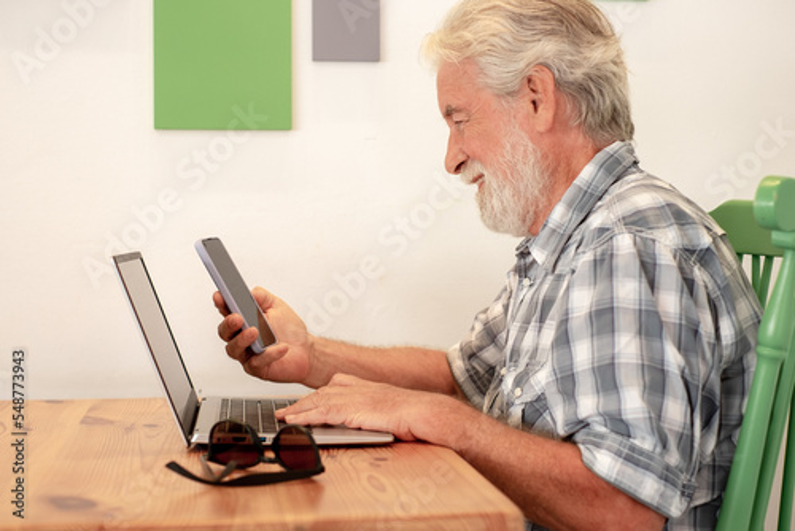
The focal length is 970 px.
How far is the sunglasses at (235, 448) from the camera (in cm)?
99.3
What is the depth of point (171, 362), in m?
1.25
